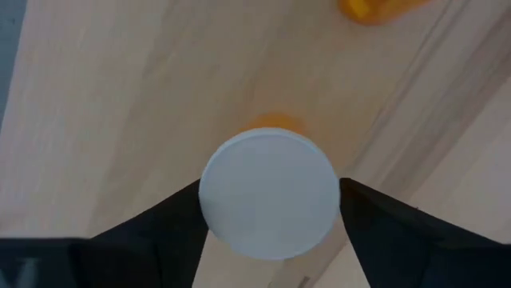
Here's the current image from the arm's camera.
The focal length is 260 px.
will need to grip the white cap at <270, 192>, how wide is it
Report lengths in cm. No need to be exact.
5 cm.
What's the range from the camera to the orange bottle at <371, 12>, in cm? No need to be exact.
12 cm.
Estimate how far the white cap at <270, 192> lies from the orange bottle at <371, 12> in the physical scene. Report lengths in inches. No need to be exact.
4 in.
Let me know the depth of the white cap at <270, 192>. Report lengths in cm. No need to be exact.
8 cm.
